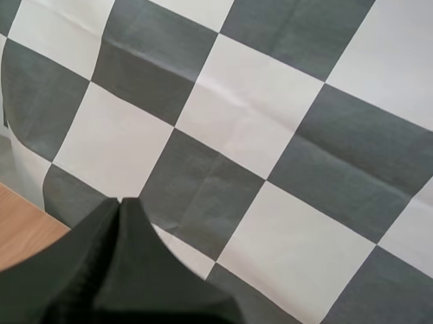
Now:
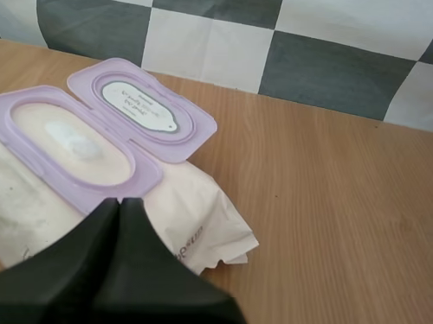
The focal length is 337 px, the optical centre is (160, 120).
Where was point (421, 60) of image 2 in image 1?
out of view
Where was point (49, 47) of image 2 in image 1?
[45, 210]
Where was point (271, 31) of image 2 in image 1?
[213, 262]
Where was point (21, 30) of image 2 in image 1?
[27, 186]
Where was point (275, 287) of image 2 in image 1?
out of view
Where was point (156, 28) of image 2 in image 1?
hidden
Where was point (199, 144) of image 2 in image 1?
out of view
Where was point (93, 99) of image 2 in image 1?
out of view
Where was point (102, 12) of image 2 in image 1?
[93, 200]
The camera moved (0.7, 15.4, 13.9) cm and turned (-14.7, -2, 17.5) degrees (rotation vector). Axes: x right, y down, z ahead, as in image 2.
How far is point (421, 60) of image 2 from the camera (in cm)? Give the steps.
In image 1: out of view, so can't triangulate
Depth ≈ 36.2 cm
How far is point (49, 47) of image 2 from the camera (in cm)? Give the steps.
In image 1: (45, 210)
Lens distortion: small
Without the rotation = (45, 210) rotated by (14.7, 2, -17.5) degrees = (80, 149)
Parallax in y = 149 - 47 = 102 px
Pixels from centre = 149 - 120 = 29 px
Depth = (focal length × move down - pixels from centre × move ahead) / parallax = (337 × 15.4 - 29 × 13.9) / 102 = (5189.8 - 403.1) / 102 = 4786.7 / 102 = 46.9 cm
